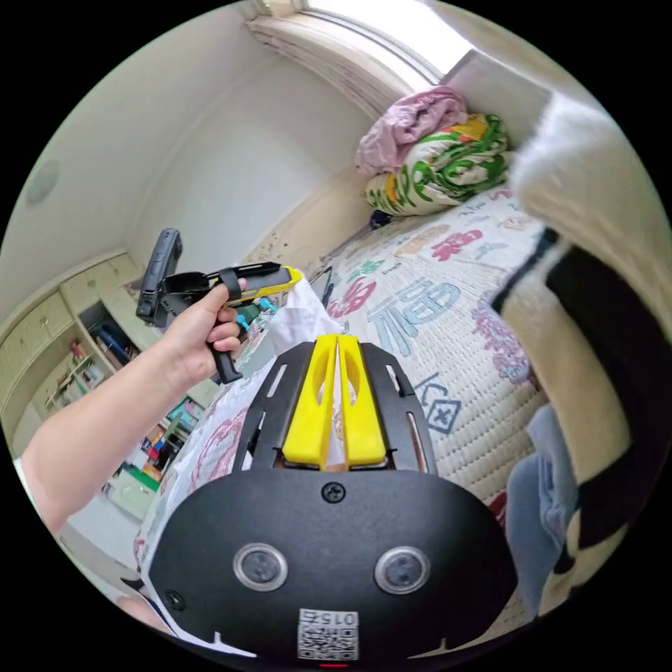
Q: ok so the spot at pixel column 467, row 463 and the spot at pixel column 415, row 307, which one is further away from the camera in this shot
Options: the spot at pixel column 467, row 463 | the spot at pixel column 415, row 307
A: the spot at pixel column 415, row 307
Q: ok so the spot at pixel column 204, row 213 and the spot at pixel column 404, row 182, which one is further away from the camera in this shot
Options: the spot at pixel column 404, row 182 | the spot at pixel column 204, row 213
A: the spot at pixel column 204, row 213
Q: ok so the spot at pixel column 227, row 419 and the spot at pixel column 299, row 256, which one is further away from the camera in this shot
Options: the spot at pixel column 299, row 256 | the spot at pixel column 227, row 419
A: the spot at pixel column 299, row 256
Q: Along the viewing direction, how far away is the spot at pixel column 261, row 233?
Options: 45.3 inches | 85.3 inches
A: 85.3 inches
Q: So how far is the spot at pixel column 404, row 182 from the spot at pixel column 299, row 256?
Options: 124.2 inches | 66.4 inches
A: 66.4 inches
